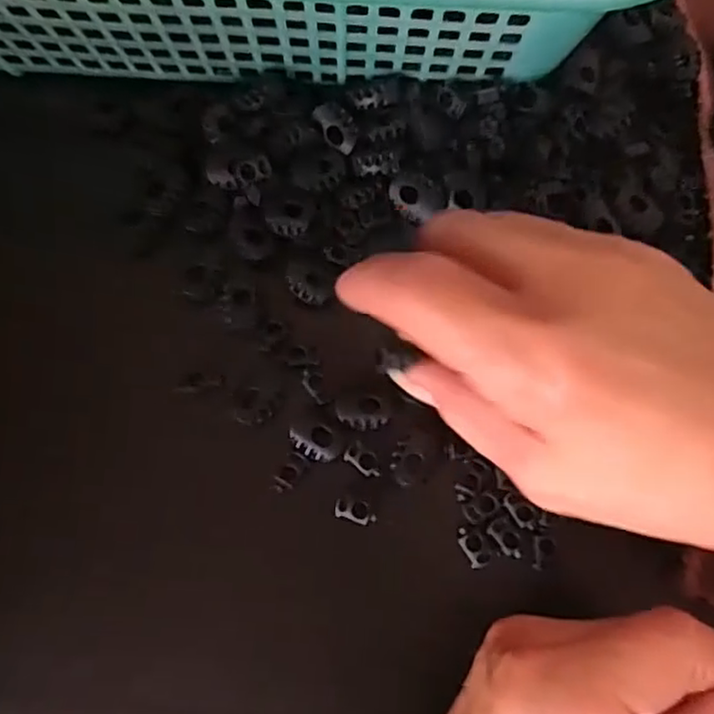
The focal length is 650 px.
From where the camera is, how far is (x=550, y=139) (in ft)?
0.856

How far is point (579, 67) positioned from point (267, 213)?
137 millimetres

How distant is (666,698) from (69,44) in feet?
0.960

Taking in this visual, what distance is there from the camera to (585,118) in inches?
10.32

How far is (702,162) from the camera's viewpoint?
26.7cm

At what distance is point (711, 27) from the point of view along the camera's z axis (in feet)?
0.941

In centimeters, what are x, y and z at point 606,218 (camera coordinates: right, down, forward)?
(10.0, -5.5, 26.5)

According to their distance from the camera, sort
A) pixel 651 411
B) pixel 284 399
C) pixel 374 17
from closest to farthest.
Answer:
pixel 651 411 → pixel 374 17 → pixel 284 399

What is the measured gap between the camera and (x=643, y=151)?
27.3 cm

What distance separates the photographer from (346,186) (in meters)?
0.262

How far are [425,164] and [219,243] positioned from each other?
3.45 inches

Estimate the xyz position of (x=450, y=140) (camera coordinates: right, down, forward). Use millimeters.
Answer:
(37, -86, 261)

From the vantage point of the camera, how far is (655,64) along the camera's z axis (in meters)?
0.277

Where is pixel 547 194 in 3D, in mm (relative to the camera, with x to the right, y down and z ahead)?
(76, -65, 263)

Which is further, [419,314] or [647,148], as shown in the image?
[647,148]

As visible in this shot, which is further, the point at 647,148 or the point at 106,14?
the point at 647,148

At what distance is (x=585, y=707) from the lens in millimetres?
163

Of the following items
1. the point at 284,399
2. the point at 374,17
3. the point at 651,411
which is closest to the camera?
the point at 651,411

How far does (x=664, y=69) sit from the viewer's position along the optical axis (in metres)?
0.277

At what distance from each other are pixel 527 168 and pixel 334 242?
8.3cm

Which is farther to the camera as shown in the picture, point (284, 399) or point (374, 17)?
point (284, 399)

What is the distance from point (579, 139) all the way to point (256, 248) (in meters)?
0.136

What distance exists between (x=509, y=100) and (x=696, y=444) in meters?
0.161
